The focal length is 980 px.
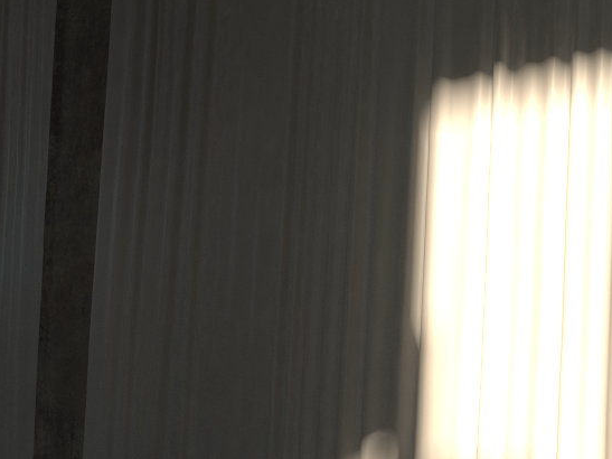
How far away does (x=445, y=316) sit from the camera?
7.80 metres

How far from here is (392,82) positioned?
8587 mm

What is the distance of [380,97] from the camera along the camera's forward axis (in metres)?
8.60

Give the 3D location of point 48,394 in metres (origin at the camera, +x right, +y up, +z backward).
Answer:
(-2.85, -1.83, -11.08)

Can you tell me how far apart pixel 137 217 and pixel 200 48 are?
176 centimetres

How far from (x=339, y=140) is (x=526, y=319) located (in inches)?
96.8

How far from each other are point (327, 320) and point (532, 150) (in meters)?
2.25

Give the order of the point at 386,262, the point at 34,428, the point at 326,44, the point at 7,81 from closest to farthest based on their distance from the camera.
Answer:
1. the point at 386,262
2. the point at 326,44
3. the point at 34,428
4. the point at 7,81

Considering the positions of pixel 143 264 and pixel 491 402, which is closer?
pixel 491 402

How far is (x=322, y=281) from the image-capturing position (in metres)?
8.70

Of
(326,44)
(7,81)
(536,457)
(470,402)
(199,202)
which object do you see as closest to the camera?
(536,457)

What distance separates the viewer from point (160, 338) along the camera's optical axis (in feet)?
32.0

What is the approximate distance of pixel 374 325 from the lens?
8162 mm

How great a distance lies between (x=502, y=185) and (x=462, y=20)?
4.75 ft

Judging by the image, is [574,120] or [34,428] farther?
[34,428]

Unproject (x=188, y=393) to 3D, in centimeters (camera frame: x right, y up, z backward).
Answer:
(-113, -156, -945)

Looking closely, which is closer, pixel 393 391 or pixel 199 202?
pixel 393 391

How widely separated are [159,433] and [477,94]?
174 inches

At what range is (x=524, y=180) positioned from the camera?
7.57 metres

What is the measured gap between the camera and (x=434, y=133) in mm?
8156

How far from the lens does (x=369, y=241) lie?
851 centimetres

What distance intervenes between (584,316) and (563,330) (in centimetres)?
19

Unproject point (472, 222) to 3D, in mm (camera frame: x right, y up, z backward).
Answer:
(1309, 62, -7793)
